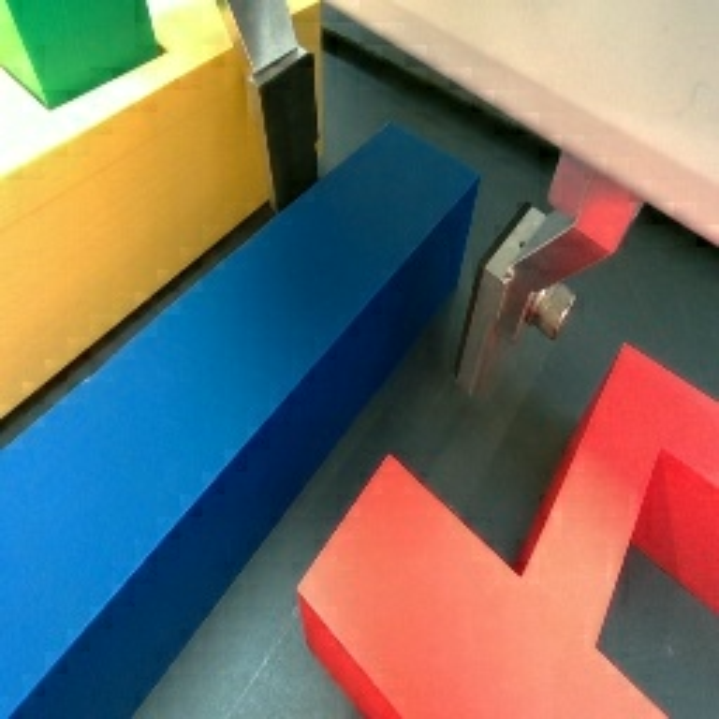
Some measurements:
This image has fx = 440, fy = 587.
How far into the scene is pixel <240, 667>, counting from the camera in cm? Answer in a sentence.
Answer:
Measured from the camera, pixel <240, 667> is 10.4 cm away.
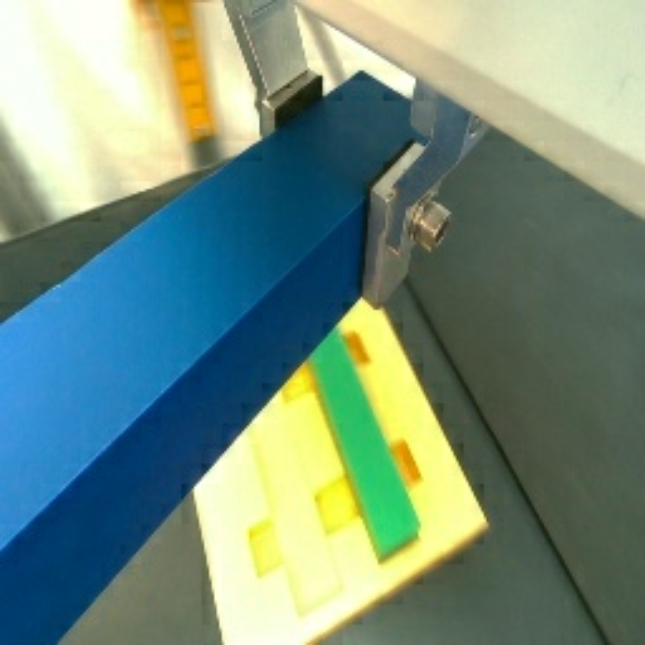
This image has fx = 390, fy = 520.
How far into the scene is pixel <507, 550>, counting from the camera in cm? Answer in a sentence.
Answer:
Measured from the camera, pixel <507, 550> is 37.7 cm away.
